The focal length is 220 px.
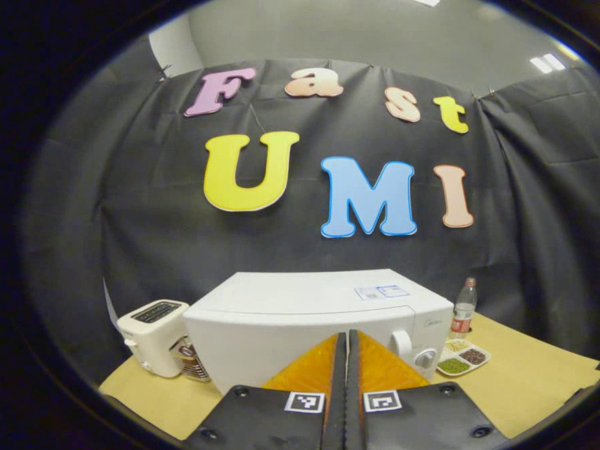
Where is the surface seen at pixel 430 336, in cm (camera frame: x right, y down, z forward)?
(20.0, 20.6, 25.6)

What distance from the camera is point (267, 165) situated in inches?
28.36

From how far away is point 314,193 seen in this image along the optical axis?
72.7cm

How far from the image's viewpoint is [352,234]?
725 millimetres

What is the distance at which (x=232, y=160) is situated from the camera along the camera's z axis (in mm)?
714

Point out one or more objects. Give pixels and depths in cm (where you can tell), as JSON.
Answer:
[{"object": "toaster", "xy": [153, 335]}, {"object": "microwave oven", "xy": [315, 325], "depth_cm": 25.2}]

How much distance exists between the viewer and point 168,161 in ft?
2.28

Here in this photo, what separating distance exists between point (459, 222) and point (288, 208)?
0.70m

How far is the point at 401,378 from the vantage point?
0.227 ft

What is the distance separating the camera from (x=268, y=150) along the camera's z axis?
723mm

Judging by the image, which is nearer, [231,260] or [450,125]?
[231,260]

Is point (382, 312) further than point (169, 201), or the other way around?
point (169, 201)

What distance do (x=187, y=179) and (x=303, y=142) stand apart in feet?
1.47

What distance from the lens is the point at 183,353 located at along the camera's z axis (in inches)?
14.56

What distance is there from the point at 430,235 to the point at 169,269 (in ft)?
3.24

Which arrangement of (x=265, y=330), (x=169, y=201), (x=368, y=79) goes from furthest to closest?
(x=368, y=79) > (x=169, y=201) > (x=265, y=330)

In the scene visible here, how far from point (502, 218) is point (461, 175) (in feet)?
1.11

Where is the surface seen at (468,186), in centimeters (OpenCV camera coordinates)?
(75.3, -21.7, 75.2)
